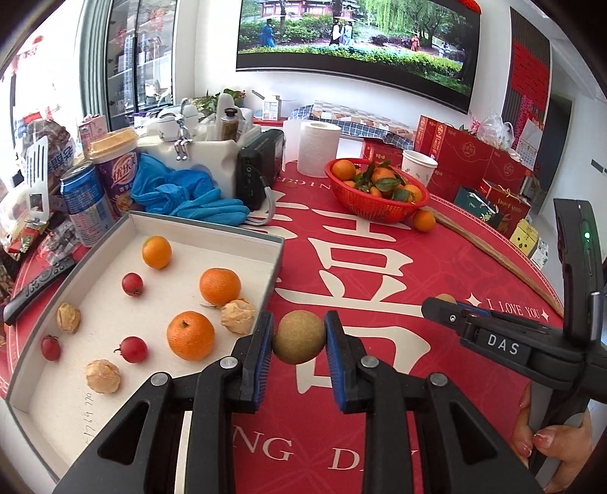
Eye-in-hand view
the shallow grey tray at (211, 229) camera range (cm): 23.4
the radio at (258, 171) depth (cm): 27.8
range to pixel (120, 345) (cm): 13.4
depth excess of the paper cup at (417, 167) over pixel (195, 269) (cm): 13.3
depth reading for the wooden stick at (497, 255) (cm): 29.3
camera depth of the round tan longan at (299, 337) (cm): 10.1
